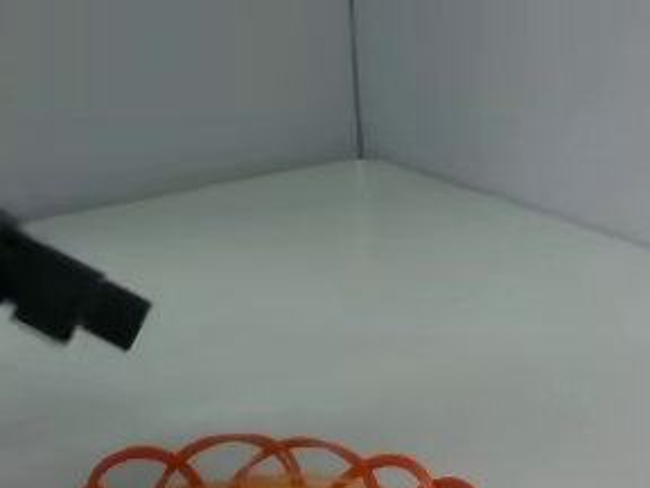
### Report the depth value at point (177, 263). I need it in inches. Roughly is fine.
30 inches

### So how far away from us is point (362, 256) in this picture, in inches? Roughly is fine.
30 inches

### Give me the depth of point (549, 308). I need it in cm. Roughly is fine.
66 centimeters

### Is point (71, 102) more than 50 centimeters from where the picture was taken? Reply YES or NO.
YES

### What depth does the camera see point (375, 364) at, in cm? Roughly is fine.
60 centimeters

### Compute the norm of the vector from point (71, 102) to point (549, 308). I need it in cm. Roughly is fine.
36 centimeters

